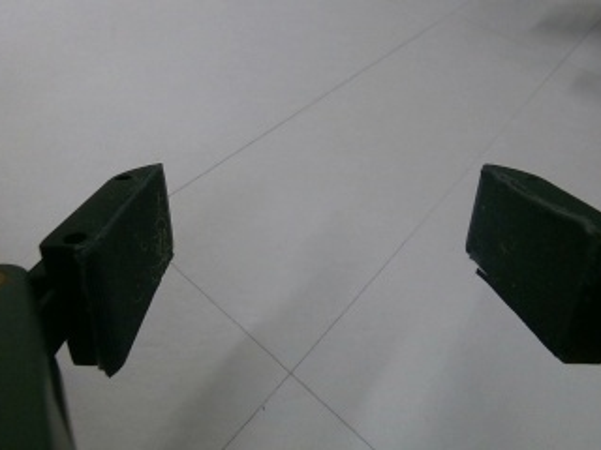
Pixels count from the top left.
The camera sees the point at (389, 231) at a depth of 18.4cm.
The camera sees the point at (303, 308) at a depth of 15.6cm.
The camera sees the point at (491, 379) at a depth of 14.8cm.
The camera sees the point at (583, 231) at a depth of 7.4cm.
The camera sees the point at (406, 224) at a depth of 18.8cm.
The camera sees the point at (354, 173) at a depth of 20.5cm.
